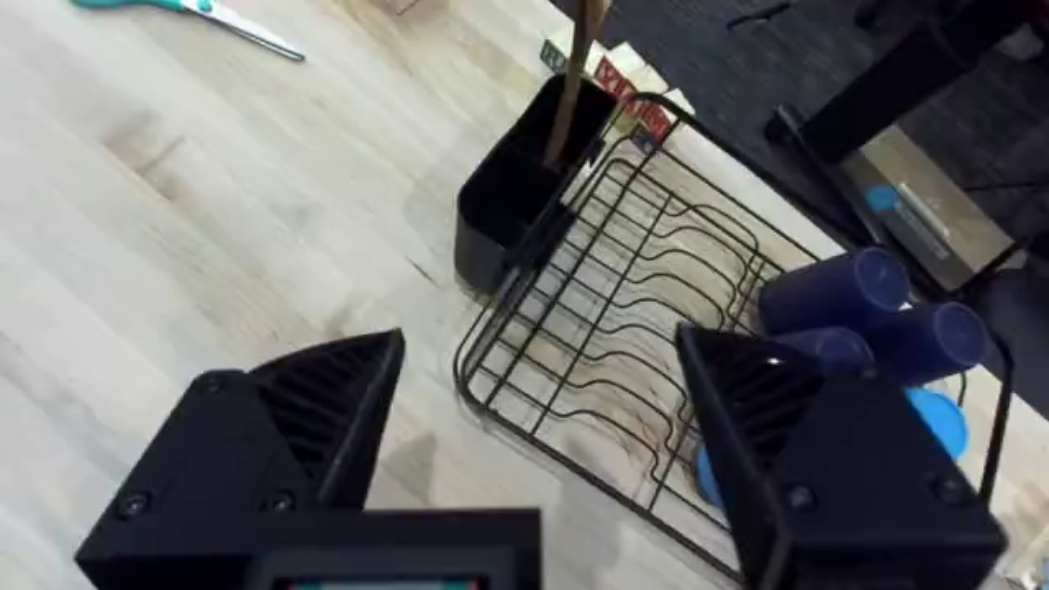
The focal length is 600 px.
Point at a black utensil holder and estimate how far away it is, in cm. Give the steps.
Pixel: (512, 190)
Endpoints: (463, 277), (601, 90)
Span in the image = sqrt((601 - 463)^2 + (277 - 90)^2) = 232 px
Actual span ≈ 17.5 cm
Distance = focal length * actual span / span in the image = 600 * 17.5 / 232 = 45.3 cm
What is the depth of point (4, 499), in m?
0.381
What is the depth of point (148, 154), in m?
0.471
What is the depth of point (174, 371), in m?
0.428
